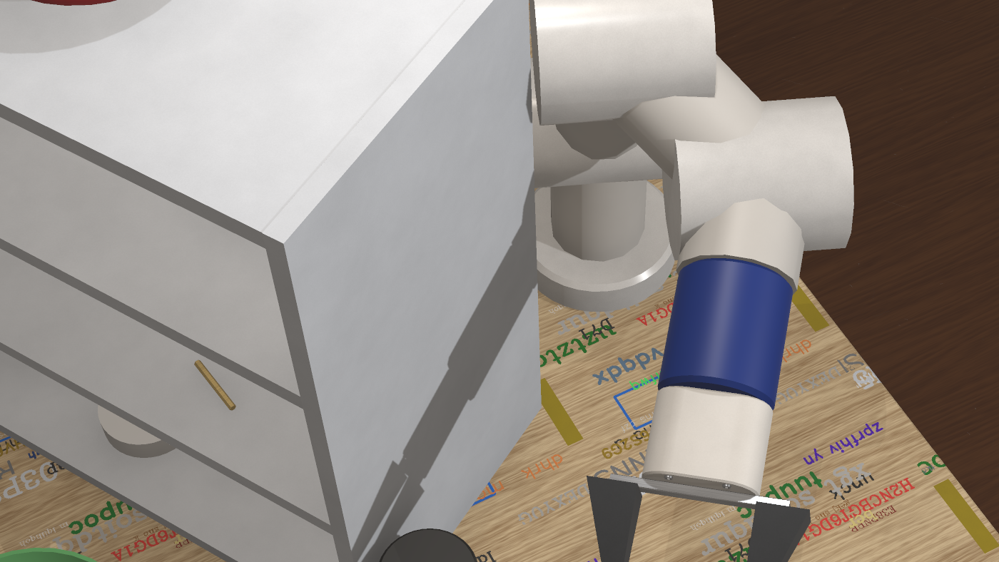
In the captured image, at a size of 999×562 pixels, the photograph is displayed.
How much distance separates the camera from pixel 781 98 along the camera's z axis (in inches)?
103.63

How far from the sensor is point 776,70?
2665mm

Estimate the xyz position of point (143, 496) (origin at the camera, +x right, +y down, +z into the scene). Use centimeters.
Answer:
(-26.1, 15.8, 129.1)

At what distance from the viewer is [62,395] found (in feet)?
4.417

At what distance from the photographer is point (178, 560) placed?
4.176 ft

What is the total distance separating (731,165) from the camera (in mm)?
1056

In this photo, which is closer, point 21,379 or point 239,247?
point 239,247

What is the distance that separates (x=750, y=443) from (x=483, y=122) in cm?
24.2

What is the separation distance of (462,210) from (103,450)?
0.425 metres

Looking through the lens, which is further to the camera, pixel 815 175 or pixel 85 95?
pixel 815 175

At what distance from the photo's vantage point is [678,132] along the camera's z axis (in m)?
1.060

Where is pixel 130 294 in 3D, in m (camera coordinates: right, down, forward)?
(-0.216, 0.008, 1.030)

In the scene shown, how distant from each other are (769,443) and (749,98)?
338 millimetres

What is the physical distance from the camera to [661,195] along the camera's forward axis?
55.71 inches

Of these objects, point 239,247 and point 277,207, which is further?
point 239,247

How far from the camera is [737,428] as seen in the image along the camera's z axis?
101.8 centimetres

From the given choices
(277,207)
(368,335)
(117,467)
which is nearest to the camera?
(277,207)

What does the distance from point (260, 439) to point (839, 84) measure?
1.692 metres

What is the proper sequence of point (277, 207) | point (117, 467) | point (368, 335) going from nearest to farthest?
point (277, 207) → point (368, 335) → point (117, 467)

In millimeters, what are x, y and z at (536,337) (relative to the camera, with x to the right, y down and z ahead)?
(26, 41, 1258)

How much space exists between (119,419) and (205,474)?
7.7 cm

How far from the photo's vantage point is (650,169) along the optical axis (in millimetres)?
1275

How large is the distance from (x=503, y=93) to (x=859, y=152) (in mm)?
1631
